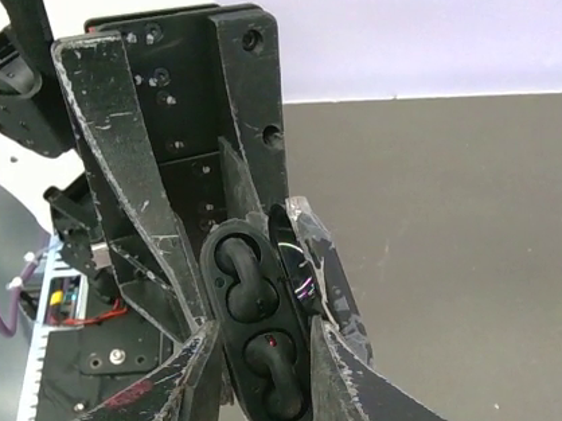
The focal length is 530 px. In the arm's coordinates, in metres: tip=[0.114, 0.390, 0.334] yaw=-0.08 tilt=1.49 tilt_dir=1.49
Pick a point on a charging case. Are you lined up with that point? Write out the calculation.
Charging case: at (265, 389)
Spot straight below the gripper: (266, 342)
Gap right in the image ≈ 0.000 m
Gap up in the image ≈ -0.011 m
Image right, in the arm's axes = (cos(yaw), sin(yaw)) = (cos(-0.08), sin(-0.08)) = (0.997, -0.080)
Image up, in the arm's axes = (-sin(yaw), cos(yaw)) = (0.080, 0.997)
Move = gap right · image right + gap up · image up = 0.000 · (0.997, -0.080) + (-0.011) · (0.080, 0.997) = (-0.001, -0.011) m
Target = tip + move = (0.114, 0.390) + (-0.001, -0.011) = (0.113, 0.379) m
Distance to move = √((-0.001)² + (-0.011)²) = 0.011 m
Lined up (within 0.02 m)? 0.011 < 0.02, so yes
